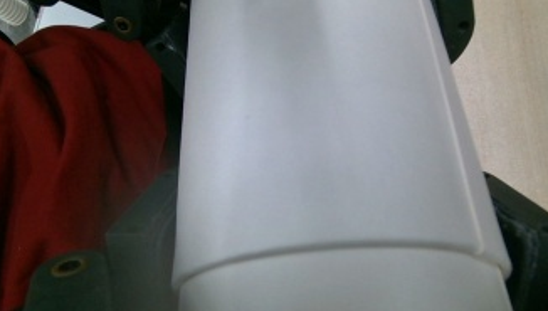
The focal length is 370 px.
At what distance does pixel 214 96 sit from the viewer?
68mm

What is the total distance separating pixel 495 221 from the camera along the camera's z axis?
65mm

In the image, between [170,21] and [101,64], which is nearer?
[170,21]

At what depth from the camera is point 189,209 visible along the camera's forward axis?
6.6 cm

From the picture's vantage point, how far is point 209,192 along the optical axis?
64mm

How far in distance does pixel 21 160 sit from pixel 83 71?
0.270 ft

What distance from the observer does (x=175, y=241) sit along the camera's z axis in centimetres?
7.0

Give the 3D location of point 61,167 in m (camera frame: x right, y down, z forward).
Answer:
(-0.130, 0.007, 0.228)

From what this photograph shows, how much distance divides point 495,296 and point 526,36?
151 mm

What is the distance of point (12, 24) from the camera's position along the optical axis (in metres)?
1.239

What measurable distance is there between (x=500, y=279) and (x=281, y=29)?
5.8 centimetres

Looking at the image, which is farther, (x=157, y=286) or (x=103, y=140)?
(x=103, y=140)

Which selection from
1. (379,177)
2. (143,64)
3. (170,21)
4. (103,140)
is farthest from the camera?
(143,64)

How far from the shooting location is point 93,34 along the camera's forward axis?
1.074ft

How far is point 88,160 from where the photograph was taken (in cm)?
24.2

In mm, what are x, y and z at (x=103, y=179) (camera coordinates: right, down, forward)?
(-113, 16, 246)

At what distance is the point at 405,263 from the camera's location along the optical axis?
0.053 m

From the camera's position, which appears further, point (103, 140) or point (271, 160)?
point (103, 140)

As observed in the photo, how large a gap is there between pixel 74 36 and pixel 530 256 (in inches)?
14.15

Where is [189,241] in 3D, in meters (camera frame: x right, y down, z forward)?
(-0.015, 0.015, 0.064)

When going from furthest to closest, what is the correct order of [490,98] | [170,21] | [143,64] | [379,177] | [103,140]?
[143,64], [103,140], [490,98], [170,21], [379,177]
